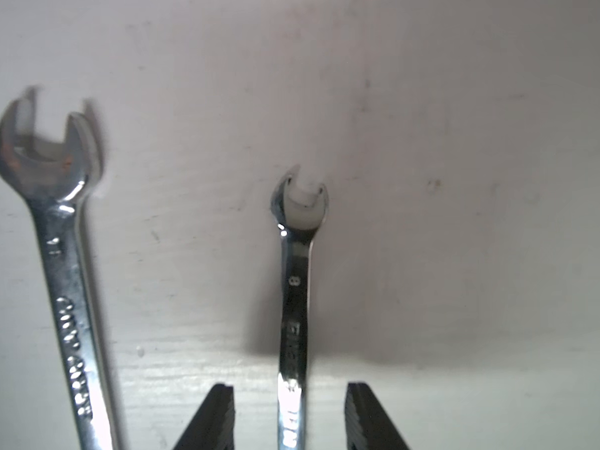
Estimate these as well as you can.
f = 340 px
The TCP reaches the thin wrench at (295, 285) after a tool-frame translation of 3 millimetres to the right, 23 millimetres up and 19 millimetres forward.
